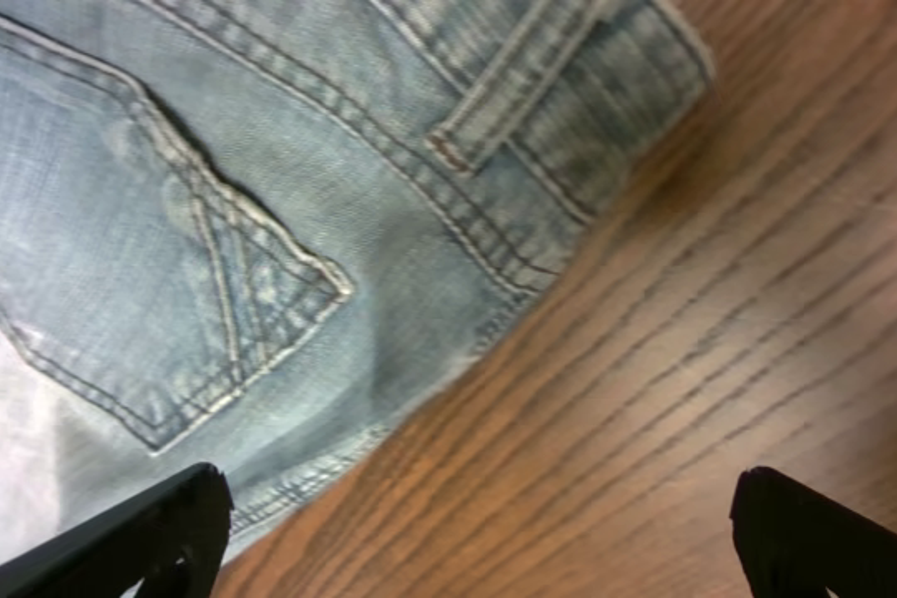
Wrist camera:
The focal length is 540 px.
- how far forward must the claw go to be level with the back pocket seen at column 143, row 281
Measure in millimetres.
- approximately 81mm
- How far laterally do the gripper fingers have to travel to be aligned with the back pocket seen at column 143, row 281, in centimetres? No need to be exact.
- 11cm to the left
